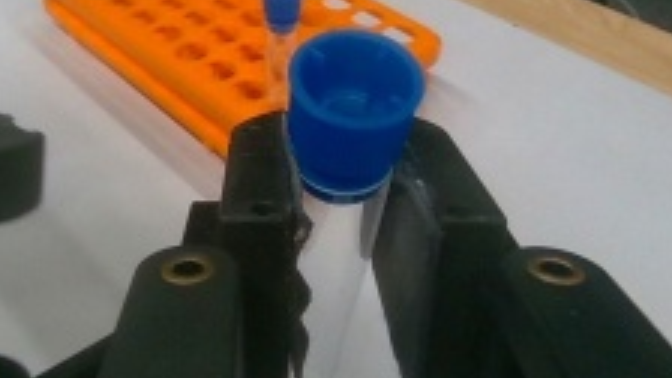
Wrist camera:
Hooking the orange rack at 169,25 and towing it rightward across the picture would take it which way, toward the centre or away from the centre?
Toward the centre.
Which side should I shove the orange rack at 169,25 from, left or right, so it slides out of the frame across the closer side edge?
Right.
